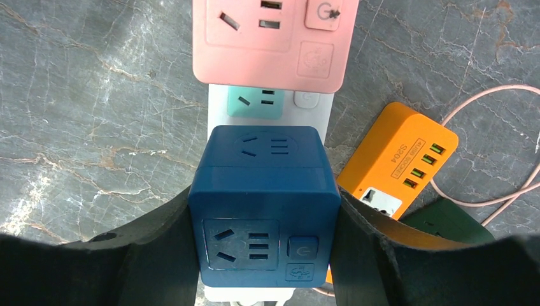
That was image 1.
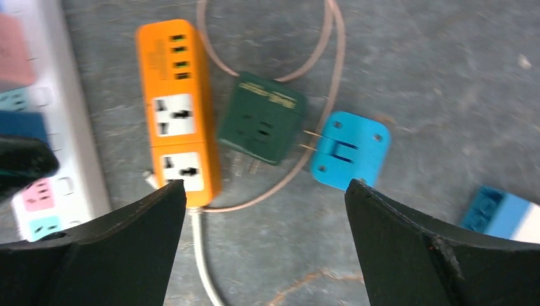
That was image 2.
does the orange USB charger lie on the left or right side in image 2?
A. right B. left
B. left
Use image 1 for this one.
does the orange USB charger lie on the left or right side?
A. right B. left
A. right
